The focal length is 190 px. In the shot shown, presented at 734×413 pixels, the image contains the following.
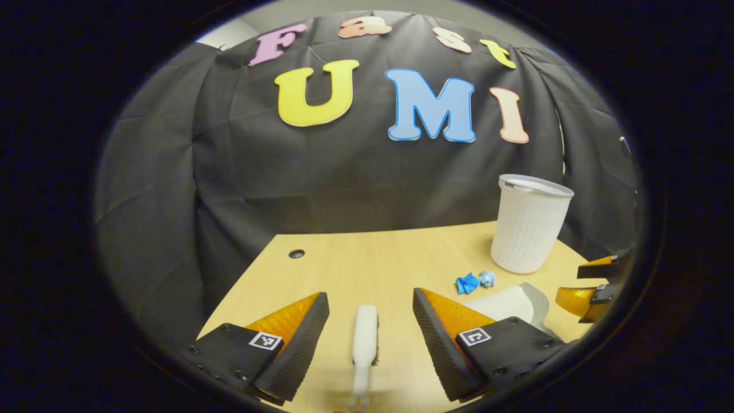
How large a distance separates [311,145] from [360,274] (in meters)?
0.536

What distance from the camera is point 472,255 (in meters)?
0.485

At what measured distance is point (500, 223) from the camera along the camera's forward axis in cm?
40.7

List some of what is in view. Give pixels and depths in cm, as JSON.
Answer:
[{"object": "broom", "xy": [364, 338], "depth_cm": 21.2}]

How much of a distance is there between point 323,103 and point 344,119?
0.116 m

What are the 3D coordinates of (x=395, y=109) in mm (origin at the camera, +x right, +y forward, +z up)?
(115, 612, 443)

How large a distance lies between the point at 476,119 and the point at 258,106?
3.168 feet

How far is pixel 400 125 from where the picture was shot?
631 mm

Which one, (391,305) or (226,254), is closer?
(391,305)

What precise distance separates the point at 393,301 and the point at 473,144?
0.774m

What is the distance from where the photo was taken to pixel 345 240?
616 mm

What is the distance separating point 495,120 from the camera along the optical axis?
0.636m

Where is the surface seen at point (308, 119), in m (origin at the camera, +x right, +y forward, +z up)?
(-0.222, 0.589, 0.382)

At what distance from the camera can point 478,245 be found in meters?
0.538

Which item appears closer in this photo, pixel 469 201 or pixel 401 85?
pixel 401 85

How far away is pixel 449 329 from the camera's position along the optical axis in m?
0.079

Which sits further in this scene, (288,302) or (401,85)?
(401,85)

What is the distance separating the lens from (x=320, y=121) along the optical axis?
0.599m
